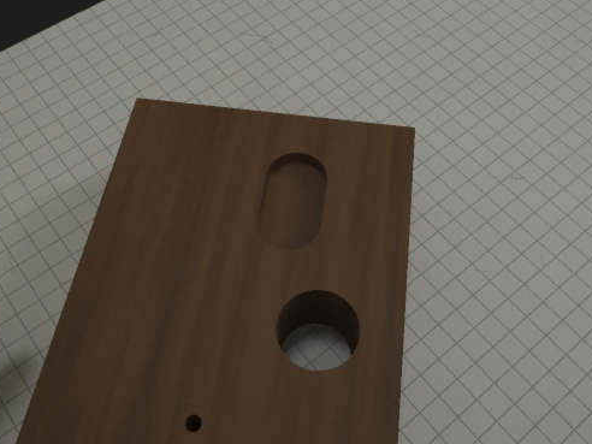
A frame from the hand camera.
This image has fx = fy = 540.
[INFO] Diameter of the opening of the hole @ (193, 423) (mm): 5 millimetres
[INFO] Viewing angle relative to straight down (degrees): 29 deg
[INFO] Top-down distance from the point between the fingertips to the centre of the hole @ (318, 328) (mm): 54 millimetres
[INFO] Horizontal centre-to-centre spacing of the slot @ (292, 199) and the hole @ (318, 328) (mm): 44 millimetres
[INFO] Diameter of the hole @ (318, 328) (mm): 24 millimetres
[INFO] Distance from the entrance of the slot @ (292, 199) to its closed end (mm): 5 millimetres
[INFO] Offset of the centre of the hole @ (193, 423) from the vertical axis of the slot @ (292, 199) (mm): 75 millimetres
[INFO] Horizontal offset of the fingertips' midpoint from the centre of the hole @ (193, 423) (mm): 54 millimetres
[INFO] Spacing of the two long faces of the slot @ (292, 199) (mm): 20 millimetres
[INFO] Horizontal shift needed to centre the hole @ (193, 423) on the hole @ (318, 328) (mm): 43 millimetres
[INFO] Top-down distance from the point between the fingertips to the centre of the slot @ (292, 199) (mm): 98 millimetres
